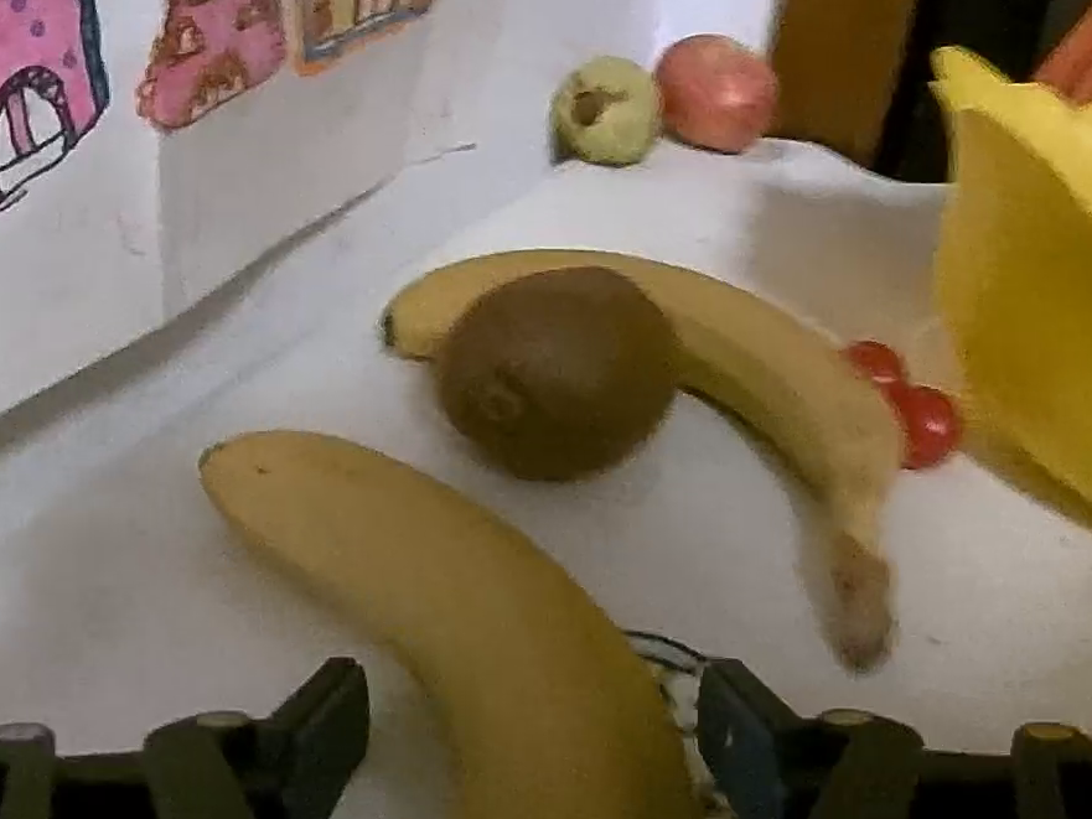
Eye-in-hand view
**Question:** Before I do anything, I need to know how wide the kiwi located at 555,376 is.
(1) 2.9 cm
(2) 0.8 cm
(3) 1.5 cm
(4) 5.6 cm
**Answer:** (4) 5.6 cm

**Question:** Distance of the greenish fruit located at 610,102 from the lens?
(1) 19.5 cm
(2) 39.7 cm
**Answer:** (2) 39.7 cm

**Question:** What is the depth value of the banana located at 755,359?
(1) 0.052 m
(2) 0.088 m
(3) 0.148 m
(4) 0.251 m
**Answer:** (4) 0.251 m

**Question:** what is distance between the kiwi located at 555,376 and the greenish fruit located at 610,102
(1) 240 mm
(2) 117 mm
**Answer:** (1) 240 mm

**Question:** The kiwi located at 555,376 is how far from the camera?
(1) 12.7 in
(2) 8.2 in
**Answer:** (2) 8.2 in

